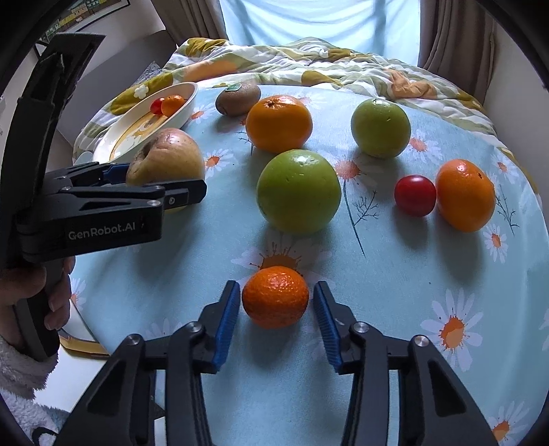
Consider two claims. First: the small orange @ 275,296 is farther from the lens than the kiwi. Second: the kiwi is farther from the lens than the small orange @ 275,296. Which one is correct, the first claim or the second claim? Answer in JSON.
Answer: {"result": "the second claim"}
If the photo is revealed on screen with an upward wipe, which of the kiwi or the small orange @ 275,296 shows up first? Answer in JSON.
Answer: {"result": "the small orange"}
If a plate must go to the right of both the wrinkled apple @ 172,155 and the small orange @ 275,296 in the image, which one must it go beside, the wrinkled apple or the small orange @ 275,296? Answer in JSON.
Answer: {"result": "the small orange"}
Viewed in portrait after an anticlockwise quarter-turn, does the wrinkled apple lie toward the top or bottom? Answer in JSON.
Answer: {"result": "bottom"}
